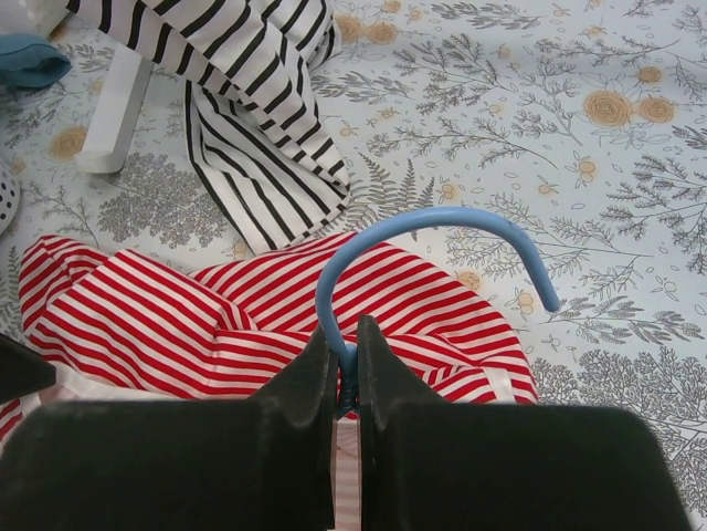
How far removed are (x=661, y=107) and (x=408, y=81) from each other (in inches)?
8.73

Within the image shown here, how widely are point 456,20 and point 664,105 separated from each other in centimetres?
20.6

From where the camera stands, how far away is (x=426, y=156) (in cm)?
37.5

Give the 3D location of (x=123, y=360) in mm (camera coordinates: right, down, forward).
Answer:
(-144, 56, 269)

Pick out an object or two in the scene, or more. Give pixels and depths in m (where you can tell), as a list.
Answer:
- light-blue hanger [432, 217]
- table [387, 116]: 0.393 m

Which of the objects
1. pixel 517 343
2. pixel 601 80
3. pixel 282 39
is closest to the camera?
pixel 517 343

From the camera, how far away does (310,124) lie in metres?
0.34

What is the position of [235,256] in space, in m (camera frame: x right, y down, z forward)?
(-0.096, -0.012, 0.355)

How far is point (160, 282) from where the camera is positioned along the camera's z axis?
0.29m

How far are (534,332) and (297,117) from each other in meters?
0.24

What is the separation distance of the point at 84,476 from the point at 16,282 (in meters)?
0.43

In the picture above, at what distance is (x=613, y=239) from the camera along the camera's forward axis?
1.096ft

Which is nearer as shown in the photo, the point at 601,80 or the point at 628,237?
the point at 628,237

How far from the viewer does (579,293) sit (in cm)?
32.1

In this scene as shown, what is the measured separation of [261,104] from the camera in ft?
1.03

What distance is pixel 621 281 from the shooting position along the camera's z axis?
1.057ft

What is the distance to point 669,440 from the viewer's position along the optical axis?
282 mm

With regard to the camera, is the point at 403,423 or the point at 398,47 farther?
the point at 398,47
